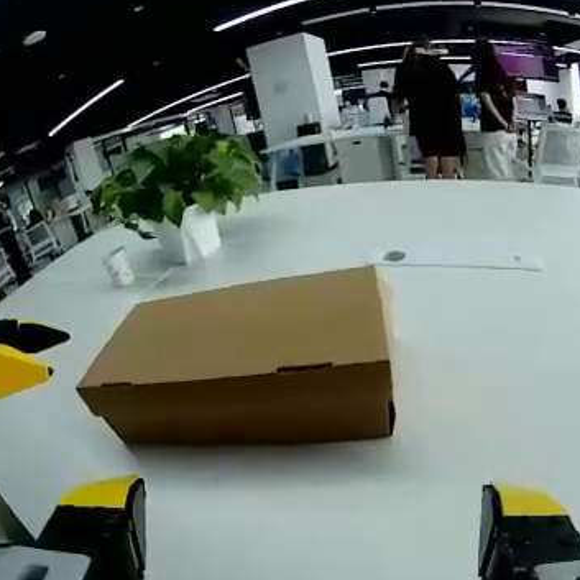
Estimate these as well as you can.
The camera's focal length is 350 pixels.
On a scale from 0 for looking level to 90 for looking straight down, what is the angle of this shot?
27°
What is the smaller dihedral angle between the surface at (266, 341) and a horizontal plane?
1°
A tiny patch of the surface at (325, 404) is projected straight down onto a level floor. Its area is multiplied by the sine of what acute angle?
2°
